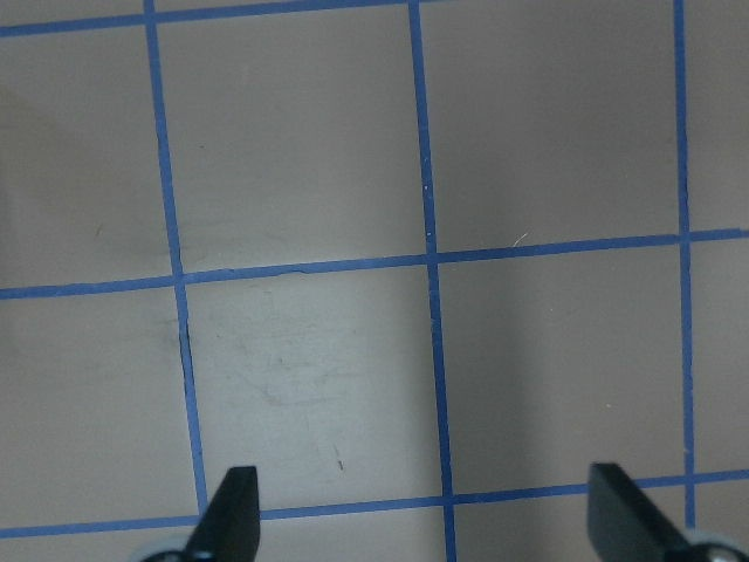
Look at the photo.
Q1. What forward distance along the tool axis separates the fingertips from the blue tape grid at pixel [399, 260] (millimeters)? Roughly is fine. Just the number.
A1. 361

Q2. Am I supposed to move up or down in my camera frame to point at the blue tape grid at pixel [399, 260]?
A2. up

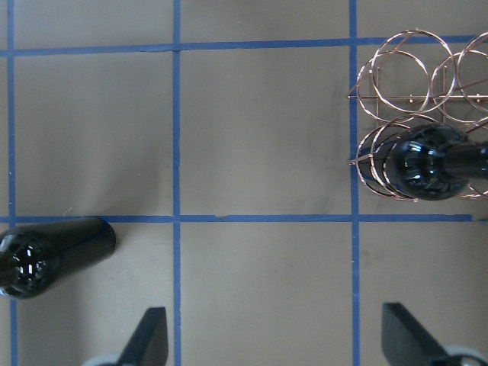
Q3. What forward distance along the tool axis separates the fingertips from the blue tape grid at pixel [353, 41] (millimeters)? Roughly is fine. Just the number.
A3. 339

Q4. Am I supposed to move up or down in my camera frame to point at the blue tape grid at pixel [353, 41]?
A4. up

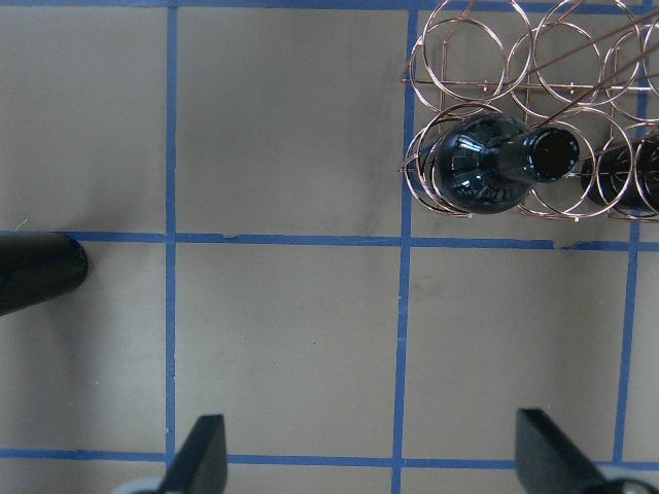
Q5. What forward distance along the tool axis separates the fingertips from the blue tape grid at pixel [170, 237] (millimeters)? Roughly is fine. Just the number.
A5. 344

Q6. Am I supposed to move up or down in my camera frame to point at the blue tape grid at pixel [170, 237]?
A6. up

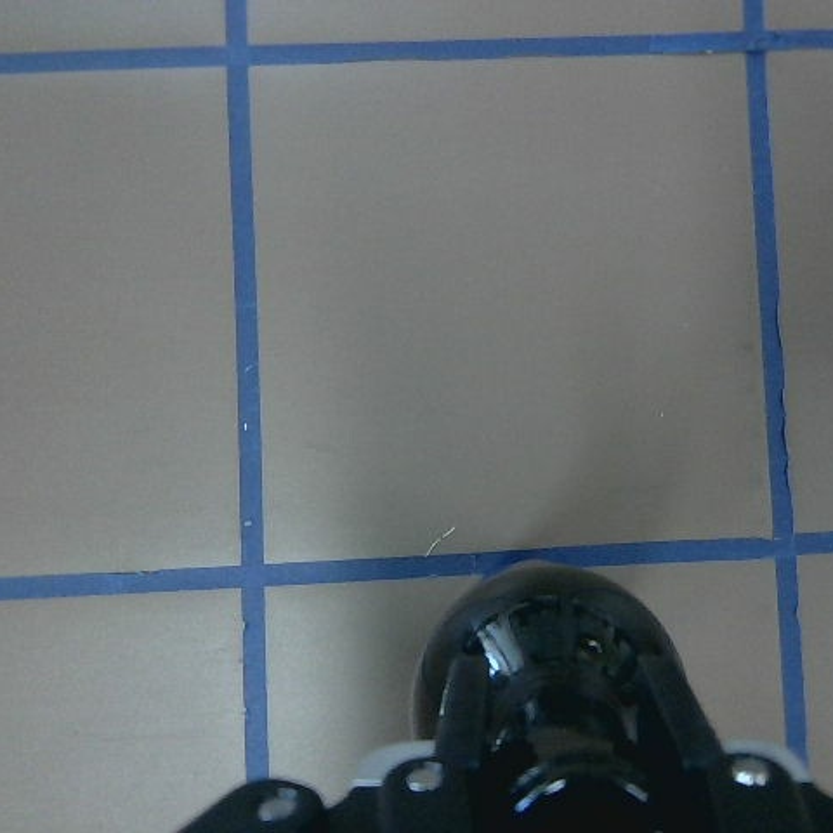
Q7. What forward distance along the tool axis separates the fingertips from the blue tape grid at pixel [250, 573] (millimeters)? Roughly is fine. Just the number.
A7. 198

